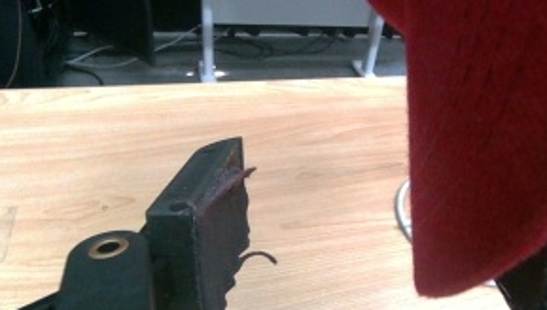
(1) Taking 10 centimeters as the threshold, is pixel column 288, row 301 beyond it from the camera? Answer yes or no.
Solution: yes
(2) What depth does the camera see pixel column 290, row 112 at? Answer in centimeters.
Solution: 47.1 centimeters
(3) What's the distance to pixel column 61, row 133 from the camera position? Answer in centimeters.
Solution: 40.4 centimeters
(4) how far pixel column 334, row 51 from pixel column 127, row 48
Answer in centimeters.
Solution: 99.5 centimeters
